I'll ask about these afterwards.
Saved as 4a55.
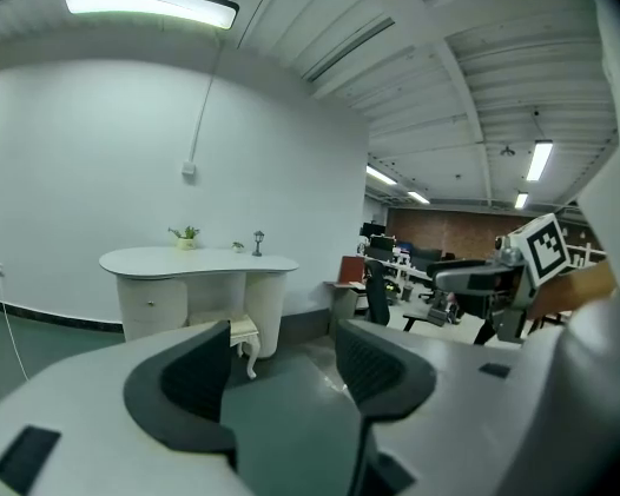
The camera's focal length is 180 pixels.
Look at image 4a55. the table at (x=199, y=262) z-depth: 94.7 cm.
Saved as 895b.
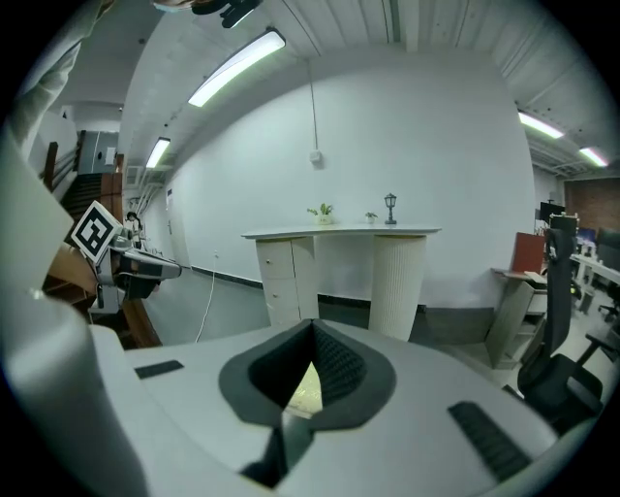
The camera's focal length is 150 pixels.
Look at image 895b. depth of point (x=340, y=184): 111.5 cm.
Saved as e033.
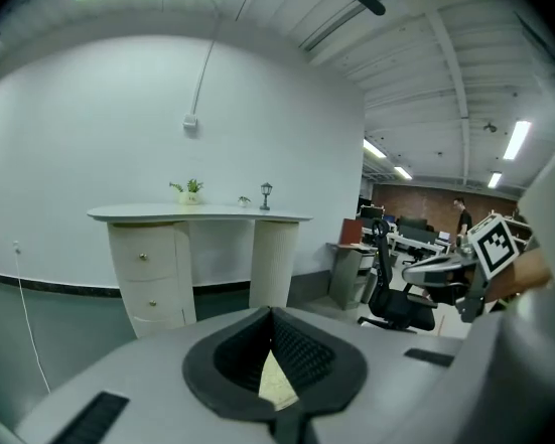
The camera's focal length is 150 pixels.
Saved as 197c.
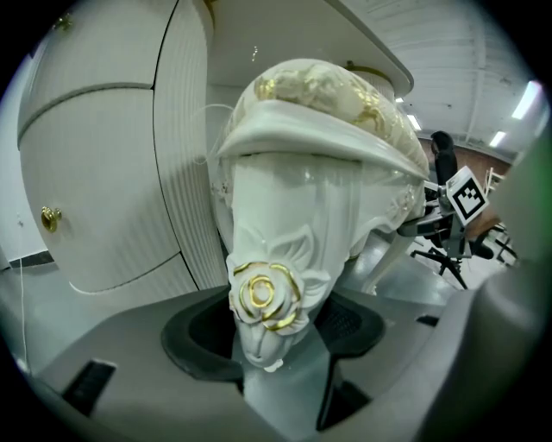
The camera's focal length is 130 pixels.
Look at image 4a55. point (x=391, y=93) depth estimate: 163.3 cm.
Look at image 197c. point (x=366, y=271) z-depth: 52.2 cm.
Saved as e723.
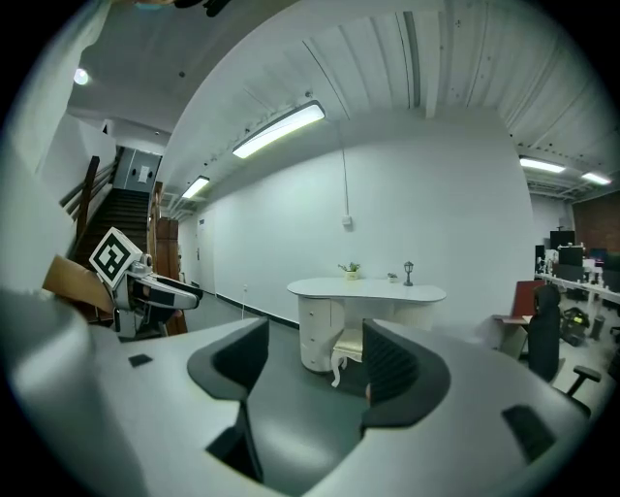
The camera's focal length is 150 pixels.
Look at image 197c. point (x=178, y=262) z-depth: 28.6 cm.
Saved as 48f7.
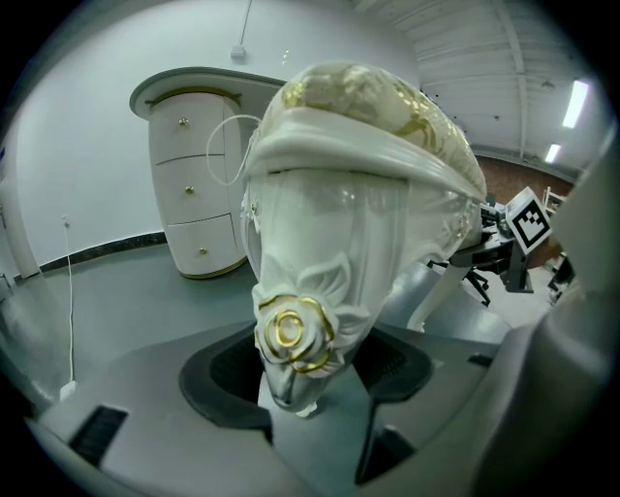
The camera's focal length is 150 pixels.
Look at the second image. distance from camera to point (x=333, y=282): 130.0 cm.
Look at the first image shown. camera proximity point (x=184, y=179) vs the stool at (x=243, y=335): The stool at (x=243, y=335).
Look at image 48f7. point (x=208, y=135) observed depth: 34.9 cm.
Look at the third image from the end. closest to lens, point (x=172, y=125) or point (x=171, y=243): Point (x=172, y=125).
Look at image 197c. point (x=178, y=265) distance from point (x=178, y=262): 0.9 cm.
